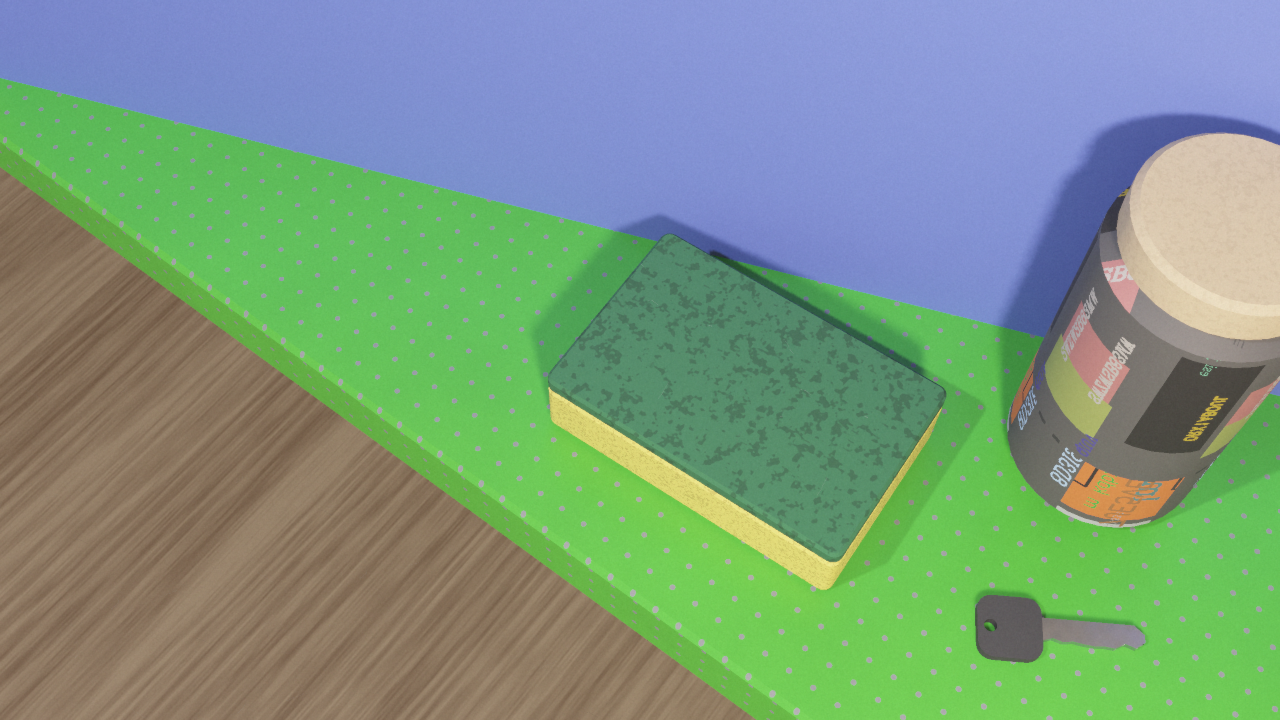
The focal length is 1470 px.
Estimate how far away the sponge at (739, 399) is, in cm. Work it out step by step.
Actual size ≈ 10.8 cm
Edges: (600, 312), (891, 494)
Size in the image = √((891 - 600)² + (494 - 312)²) = 343 px
Distance = focal length × actual size / size in the image = 1470 × 10.8 / 343 = 46.3 cm
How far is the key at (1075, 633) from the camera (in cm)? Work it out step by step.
Actual size ≈ 5.1 cm
Edges: (975, 625), (1144, 640)
Size in the image = √((1144 - 975)² + (640 - 625)²) = 170 px
Distance = focal length × actual size / size in the image = 1470 × 5.1 / 170 = 44.1 cm
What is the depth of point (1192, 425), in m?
0.400
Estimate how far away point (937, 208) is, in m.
0.460
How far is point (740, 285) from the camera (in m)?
0.476
